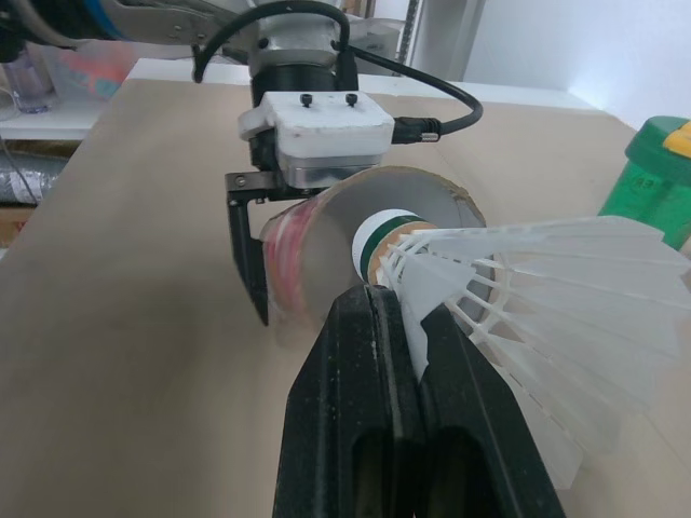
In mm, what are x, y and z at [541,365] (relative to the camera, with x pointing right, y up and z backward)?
(49, -26, -108)

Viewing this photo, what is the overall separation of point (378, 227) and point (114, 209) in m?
0.29

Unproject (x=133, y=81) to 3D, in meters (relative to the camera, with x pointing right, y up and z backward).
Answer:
(-0.280, 0.232, -0.543)

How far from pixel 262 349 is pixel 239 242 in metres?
0.06

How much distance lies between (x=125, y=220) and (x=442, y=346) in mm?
318

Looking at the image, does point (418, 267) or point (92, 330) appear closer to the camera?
point (418, 267)

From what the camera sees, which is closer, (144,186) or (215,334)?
(215,334)

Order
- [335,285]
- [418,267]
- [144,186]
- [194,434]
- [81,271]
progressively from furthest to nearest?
[144,186] → [81,271] → [194,434] → [335,285] → [418,267]

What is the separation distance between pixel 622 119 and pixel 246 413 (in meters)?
0.79

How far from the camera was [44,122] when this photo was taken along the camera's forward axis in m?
0.91

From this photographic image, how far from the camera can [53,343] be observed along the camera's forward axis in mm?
230

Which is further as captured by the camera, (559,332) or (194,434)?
(194,434)

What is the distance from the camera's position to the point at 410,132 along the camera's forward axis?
0.19m

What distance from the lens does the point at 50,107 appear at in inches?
38.13

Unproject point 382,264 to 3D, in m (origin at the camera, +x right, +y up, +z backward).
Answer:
(0.008, -0.001, -0.107)

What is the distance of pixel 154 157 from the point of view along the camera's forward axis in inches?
15.84

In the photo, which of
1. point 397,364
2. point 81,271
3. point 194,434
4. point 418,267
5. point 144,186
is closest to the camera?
point 397,364

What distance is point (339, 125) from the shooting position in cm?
16.6

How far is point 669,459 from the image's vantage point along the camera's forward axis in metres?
0.23

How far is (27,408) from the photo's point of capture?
0.20 meters

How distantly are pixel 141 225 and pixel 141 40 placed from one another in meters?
0.13

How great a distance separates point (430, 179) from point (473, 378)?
8.8 centimetres

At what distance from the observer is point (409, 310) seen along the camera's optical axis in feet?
0.25
